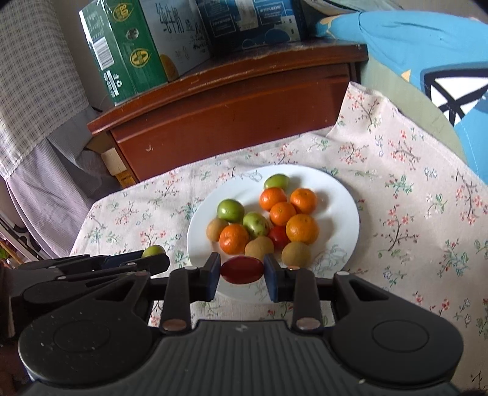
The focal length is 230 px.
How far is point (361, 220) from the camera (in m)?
0.240
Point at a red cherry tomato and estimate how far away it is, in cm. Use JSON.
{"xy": [277, 234], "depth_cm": 23.6}
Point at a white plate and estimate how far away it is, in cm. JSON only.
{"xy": [336, 215], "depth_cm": 24.4}
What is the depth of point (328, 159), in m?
0.329
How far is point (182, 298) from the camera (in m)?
0.071
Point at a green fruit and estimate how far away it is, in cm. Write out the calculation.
Pixel: (229, 209)
Endpoints: (227, 220), (234, 200)
Size in the image = √((234 − 227)² + (220 − 200)²) = 21 px
Physical size ≈ 2.6 cm
Depth = focal length × physical size / size in the image = 230 × 2.6 / 21 = 28.5 cm
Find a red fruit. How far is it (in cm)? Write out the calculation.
Pixel: (241, 270)
Endpoints: (242, 256), (242, 284)
Size in the image = 284 − 256 = 28 px
Physical size ≈ 1.7 cm
Depth = focal length × physical size / size in the image = 230 × 1.7 / 28 = 14.0 cm
